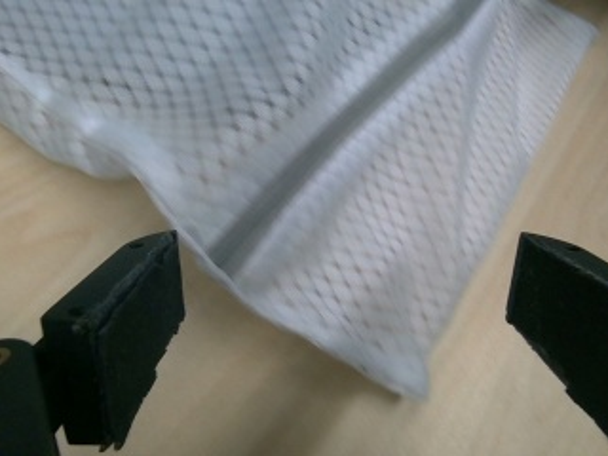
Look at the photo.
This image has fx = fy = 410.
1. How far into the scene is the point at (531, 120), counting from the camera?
It's about 22 cm away.
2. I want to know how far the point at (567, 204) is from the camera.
Roughly 19 cm from the viewpoint.
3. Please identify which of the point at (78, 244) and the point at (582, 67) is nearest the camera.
The point at (78, 244) is the nearer one.
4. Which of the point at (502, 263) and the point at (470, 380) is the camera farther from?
The point at (502, 263) is deeper.
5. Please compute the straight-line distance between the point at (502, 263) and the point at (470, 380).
They're about 5 cm apart.
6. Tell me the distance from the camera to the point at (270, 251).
The depth is 16 cm.
